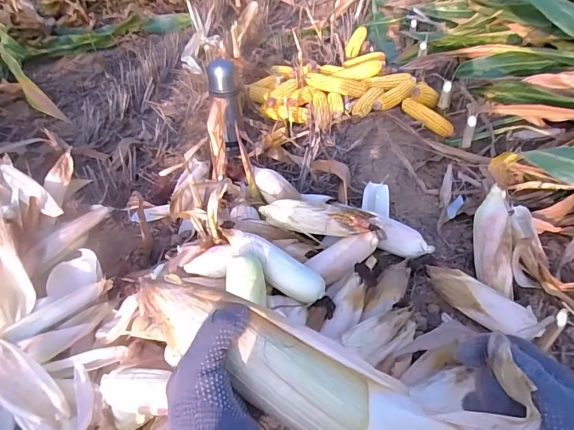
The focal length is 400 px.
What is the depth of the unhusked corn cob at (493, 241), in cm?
84.2
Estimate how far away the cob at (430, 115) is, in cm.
132.8
